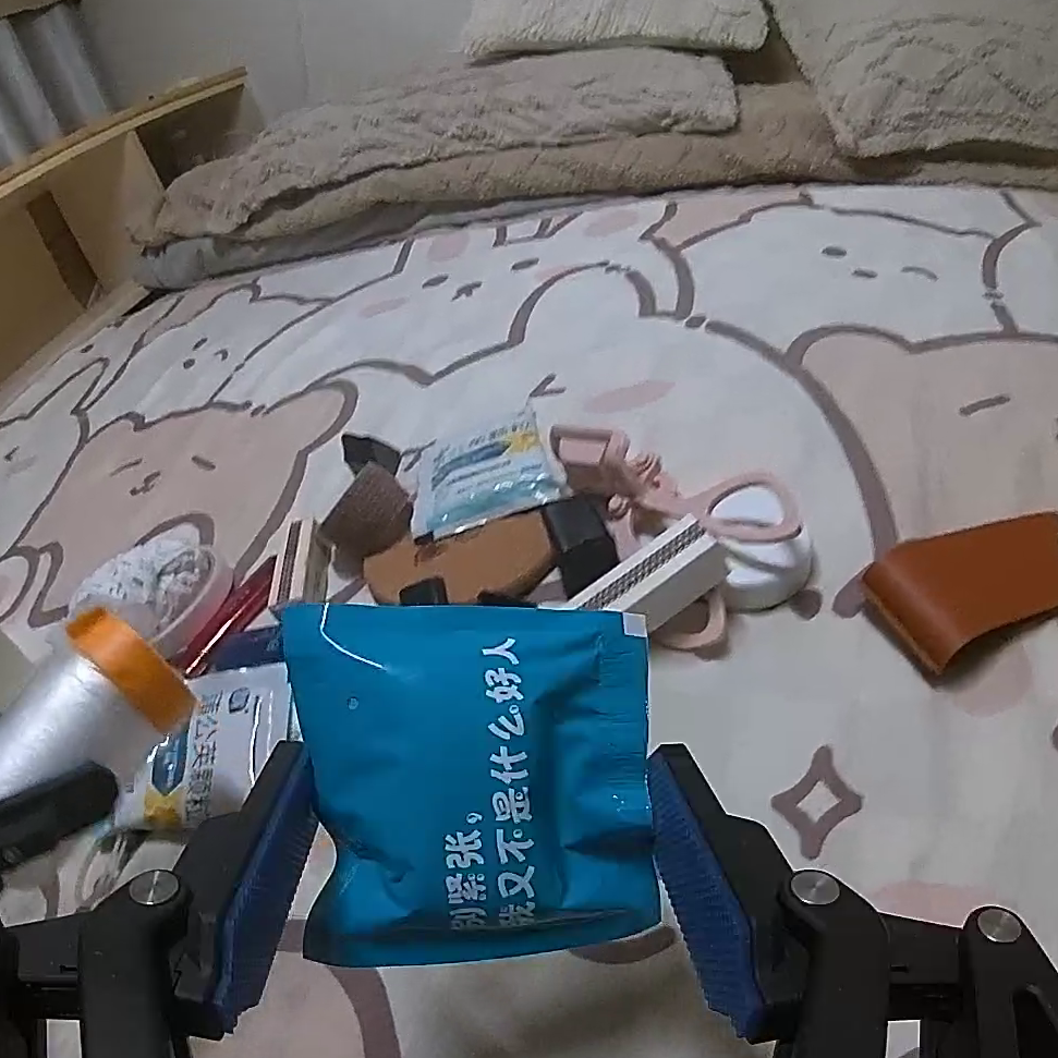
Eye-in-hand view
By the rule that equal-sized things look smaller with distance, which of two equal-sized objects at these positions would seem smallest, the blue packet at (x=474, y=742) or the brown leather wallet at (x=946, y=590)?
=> the brown leather wallet
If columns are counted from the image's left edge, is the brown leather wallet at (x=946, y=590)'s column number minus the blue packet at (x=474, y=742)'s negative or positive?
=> positive
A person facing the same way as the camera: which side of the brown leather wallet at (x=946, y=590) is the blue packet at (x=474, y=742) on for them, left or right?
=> left
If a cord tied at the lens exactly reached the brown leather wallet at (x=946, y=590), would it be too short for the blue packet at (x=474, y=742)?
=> no
